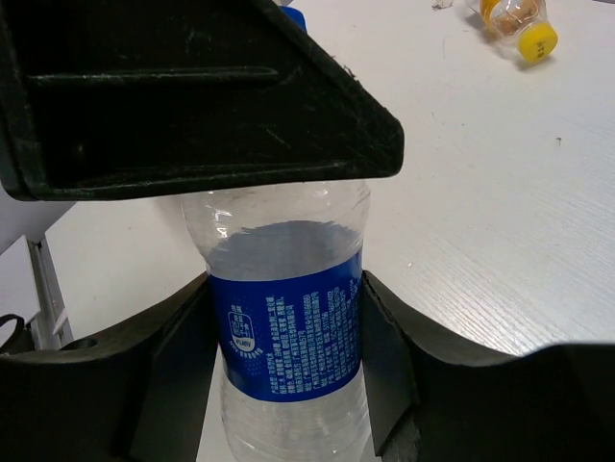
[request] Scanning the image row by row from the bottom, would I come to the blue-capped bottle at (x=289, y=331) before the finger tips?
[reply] Yes.
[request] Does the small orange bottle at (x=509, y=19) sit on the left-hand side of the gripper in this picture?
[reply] no
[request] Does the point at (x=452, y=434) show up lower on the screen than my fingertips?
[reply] Yes.
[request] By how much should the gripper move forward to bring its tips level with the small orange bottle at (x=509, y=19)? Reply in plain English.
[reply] Along where the gripper points, the separation between its tips and the small orange bottle at (x=509, y=19) is 342 millimetres.
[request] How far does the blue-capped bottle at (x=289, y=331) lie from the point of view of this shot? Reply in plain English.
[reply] The camera sees the blue-capped bottle at (x=289, y=331) at a depth of 120 millimetres.
